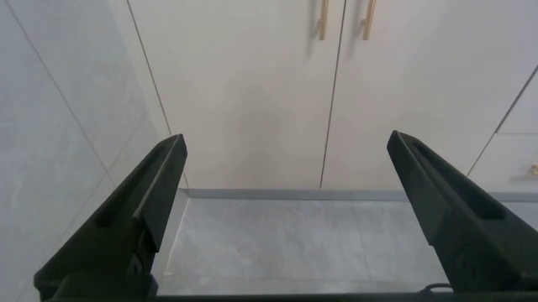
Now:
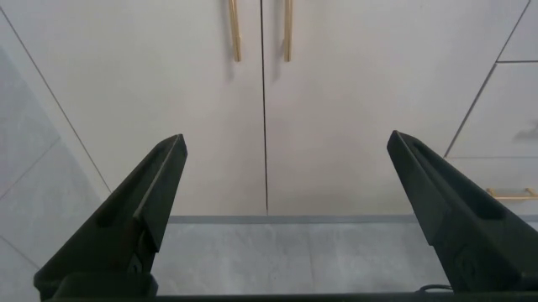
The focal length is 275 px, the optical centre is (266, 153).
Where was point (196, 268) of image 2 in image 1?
[253, 238]
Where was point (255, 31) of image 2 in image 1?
[340, 11]
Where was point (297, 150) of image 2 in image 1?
[358, 124]
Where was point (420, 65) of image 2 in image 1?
[481, 43]
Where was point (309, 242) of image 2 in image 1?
[356, 216]
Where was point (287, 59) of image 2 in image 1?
[365, 38]
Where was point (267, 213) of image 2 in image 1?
[320, 187]
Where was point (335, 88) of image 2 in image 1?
[402, 65]
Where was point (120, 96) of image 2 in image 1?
[210, 70]
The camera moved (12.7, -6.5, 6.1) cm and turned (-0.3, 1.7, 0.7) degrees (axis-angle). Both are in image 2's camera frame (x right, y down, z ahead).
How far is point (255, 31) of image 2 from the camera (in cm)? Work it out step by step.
Match in image 1: (340, 11)
Lens distortion: small
Without the rotation = (340, 11) rotated by (0.3, -1.7, -0.7) degrees = (330, 9)
Disparity in x = 330 − 255 = 75 px
Pixels from centre = 330 − 266 = 64 px
Depth = (focal length × move right − pixels from centre × move ahead) / disparity = (275 × 12.7 − 64 × 6.1) / 75 = (3492.5 − 390.4) / 75 = 3102.1 / 75 = 41.4 cm
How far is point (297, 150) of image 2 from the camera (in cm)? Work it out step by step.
Match in image 1: (358, 124)
Lens distortion: small
Without the rotation = (358, 124) rotated by (0.3, -1.7, -0.7) degrees = (349, 122)
Disparity in x = 349 − 297 = 52 px
Pixels from centre = 349 − 266 = 83 px
Depth = (focal length × move right − pixels from centre × move ahead) / disparity = (275 × 12.7 − 83 × 6.1) / 52 = (3492.5 − 506.3) / 52 = 2986.2 / 52 = 57.4 cm
